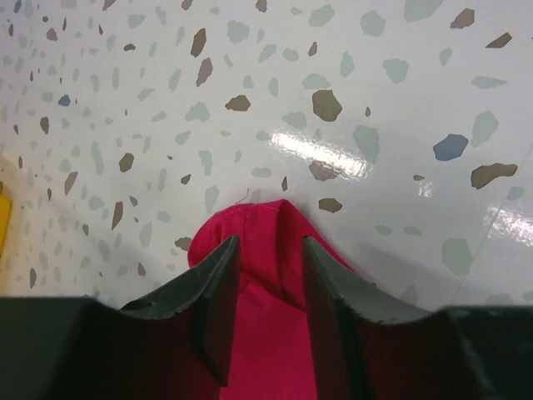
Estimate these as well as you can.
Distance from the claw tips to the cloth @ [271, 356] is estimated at 0.08 m.
